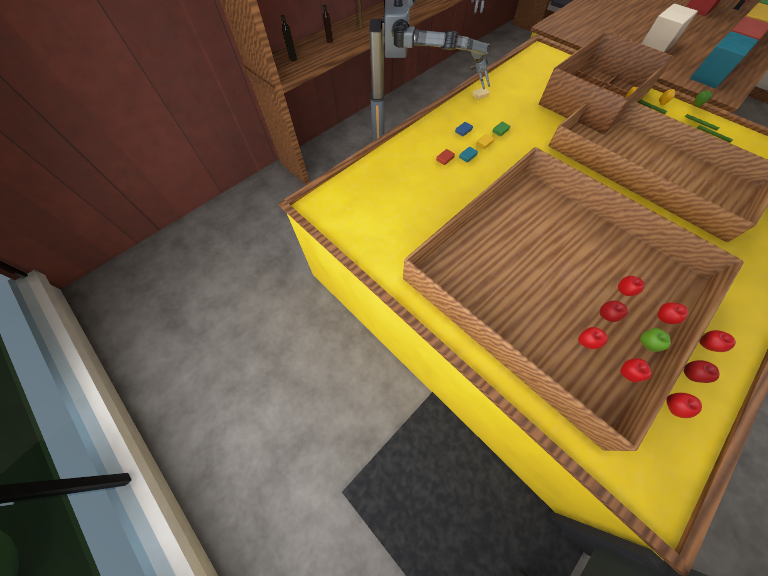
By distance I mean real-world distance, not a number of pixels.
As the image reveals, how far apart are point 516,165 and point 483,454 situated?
6.966 ft

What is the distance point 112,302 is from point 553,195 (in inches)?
158.88

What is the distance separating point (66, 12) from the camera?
202.1cm

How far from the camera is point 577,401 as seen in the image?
1.39 metres

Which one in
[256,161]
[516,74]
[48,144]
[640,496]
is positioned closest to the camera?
[640,496]

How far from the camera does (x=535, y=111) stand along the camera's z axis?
8.885 ft

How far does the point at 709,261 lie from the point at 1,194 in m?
4.92

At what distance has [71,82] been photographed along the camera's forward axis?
223.4 cm

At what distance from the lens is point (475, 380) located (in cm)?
162.0

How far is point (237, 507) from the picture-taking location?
7.301ft

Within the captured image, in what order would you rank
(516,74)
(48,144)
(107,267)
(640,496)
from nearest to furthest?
1. (640,496)
2. (48,144)
3. (516,74)
4. (107,267)

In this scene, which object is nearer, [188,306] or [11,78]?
[11,78]

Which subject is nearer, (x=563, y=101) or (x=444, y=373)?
(x=444, y=373)

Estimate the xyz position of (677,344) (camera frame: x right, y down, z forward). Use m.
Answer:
(1.541, 0.297, 1.614)

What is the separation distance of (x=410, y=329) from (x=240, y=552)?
1945mm

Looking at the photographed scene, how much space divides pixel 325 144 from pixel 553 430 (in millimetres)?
3944

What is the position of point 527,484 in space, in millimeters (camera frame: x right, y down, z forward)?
(1044, 1429, 2236)

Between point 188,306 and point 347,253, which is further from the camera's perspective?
point 188,306

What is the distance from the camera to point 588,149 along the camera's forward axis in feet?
7.52

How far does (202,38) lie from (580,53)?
3.24 metres

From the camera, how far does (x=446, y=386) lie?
213.8 centimetres

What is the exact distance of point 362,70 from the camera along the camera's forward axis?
3955mm

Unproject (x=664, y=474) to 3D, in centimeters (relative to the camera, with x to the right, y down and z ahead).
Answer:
(131.7, 87.5, 144.2)
